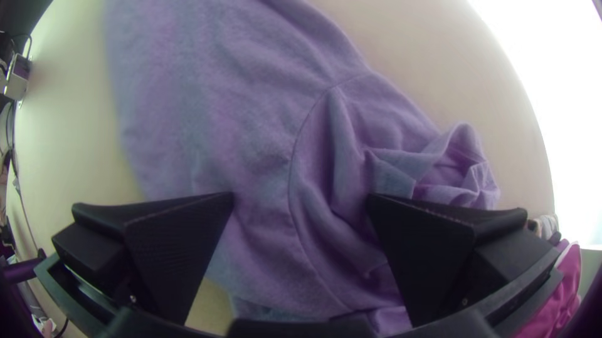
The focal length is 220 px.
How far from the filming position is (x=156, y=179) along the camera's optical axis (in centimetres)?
10.4

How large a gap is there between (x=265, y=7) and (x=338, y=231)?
13.8cm

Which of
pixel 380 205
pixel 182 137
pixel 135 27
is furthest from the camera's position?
pixel 135 27

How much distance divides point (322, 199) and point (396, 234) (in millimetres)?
37

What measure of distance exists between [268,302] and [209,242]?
0.151 feet

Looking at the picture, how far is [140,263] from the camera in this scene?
0.130ft

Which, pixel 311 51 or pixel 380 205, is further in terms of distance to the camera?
pixel 311 51

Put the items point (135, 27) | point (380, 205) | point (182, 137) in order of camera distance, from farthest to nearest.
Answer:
1. point (135, 27)
2. point (182, 137)
3. point (380, 205)

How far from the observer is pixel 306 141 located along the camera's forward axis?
0.330ft

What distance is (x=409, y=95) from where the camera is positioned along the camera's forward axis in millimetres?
150

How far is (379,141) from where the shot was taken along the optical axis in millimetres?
103

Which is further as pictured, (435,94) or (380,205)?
(435,94)

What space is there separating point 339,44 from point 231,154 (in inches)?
3.30

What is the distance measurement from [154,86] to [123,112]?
0.152 ft

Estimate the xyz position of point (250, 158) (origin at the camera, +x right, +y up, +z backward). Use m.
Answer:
(-0.024, -0.007, -0.100)

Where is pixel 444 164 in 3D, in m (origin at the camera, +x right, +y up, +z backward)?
(0.086, -0.013, -0.110)

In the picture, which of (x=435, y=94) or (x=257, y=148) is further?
(x=435, y=94)

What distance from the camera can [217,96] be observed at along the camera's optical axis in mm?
109

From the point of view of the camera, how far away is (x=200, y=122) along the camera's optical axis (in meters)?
0.11

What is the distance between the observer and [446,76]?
0.516ft

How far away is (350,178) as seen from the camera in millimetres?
96

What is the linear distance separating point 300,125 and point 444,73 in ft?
0.50

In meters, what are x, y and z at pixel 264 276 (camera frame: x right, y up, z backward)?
(-0.018, -0.065, -0.090)
